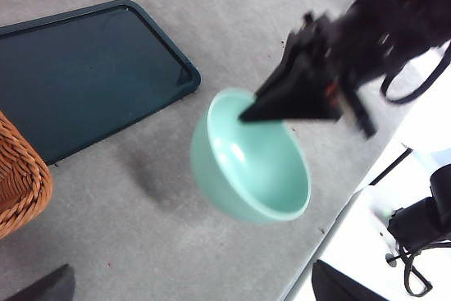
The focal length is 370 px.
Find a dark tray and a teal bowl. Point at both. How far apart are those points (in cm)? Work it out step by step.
Dark tray: pixel (72, 76), depth ≈ 41.7 cm
Teal bowl: pixel (249, 166), depth ≈ 39.5 cm
Offset in the image plane ≈ 21.9 cm
Depth offset = 41.7 − 39.5 = 2.2 cm
Straight-line distance = √(offset in the image plane² + depth offset²) = √(21.9² + 2.2²) = 22.0 cm
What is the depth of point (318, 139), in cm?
57.0
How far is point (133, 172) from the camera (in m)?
0.397
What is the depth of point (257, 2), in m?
0.685
